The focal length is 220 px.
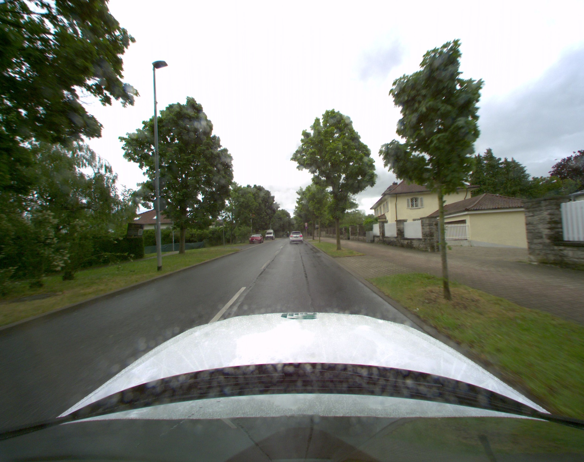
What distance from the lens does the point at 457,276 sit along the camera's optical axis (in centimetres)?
564

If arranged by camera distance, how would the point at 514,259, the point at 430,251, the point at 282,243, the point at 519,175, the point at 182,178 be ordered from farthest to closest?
the point at 519,175 → the point at 282,243 → the point at 182,178 → the point at 430,251 → the point at 514,259

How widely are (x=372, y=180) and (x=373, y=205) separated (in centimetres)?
3439

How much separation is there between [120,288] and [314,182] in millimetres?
12971

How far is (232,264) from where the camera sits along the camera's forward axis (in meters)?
10.2

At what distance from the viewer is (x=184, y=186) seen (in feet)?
58.2

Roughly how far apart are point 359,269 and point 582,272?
524 centimetres

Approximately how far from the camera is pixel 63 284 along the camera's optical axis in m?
6.50

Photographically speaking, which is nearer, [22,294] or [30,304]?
[30,304]

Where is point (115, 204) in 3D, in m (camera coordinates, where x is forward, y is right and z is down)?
(14.75, -12.17, -1.65)

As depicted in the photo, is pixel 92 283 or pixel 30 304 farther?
pixel 92 283

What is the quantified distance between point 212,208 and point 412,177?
1551 cm

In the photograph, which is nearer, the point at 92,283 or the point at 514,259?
the point at 92,283

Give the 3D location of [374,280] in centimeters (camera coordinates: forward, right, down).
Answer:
(614, 220, 140)

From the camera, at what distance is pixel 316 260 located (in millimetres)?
10997

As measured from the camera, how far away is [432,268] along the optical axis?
711 centimetres

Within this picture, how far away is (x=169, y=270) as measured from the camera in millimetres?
8562

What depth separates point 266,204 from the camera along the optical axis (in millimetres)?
53089

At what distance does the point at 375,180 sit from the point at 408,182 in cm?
834

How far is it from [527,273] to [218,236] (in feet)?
123

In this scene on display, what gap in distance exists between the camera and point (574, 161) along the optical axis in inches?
1719

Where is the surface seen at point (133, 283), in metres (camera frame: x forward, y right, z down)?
(6.21, -4.62, 1.51)

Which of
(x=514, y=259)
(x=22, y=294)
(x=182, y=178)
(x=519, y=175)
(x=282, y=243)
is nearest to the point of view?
(x=22, y=294)
